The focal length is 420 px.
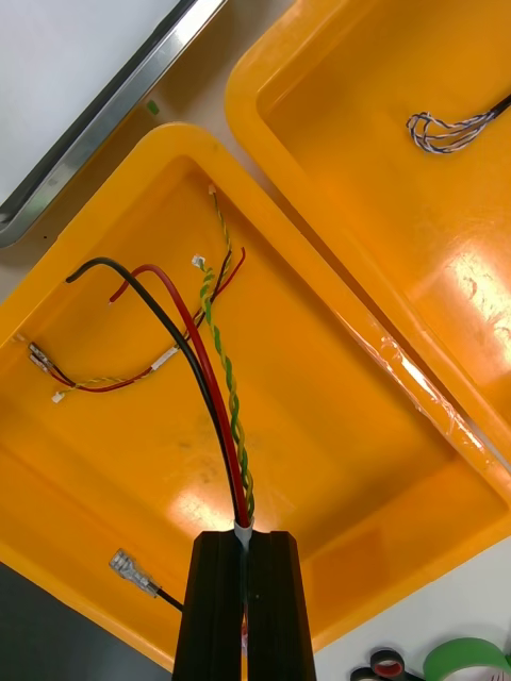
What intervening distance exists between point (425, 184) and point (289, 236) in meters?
0.12

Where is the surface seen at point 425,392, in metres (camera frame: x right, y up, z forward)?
(0.106, -0.031, 0.249)

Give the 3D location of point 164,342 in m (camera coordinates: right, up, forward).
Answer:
(-0.060, -0.002, 0.307)

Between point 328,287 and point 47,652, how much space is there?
18.45 inches

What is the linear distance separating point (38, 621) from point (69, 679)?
0.09 metres

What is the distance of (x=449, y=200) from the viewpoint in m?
0.27

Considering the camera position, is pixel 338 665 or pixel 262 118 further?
pixel 338 665

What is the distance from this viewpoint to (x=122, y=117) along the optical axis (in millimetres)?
230

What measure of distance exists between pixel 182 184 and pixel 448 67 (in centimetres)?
17.3

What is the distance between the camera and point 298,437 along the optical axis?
0.34 metres

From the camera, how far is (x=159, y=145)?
0.20 metres

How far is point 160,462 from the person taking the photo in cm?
34.3

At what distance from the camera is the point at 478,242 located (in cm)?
28.0

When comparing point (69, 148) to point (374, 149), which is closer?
point (69, 148)

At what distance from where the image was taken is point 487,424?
0.26m

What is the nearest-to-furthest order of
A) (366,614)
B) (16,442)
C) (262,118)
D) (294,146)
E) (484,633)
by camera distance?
(262,118), (294,146), (366,614), (16,442), (484,633)

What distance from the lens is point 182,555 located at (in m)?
0.38

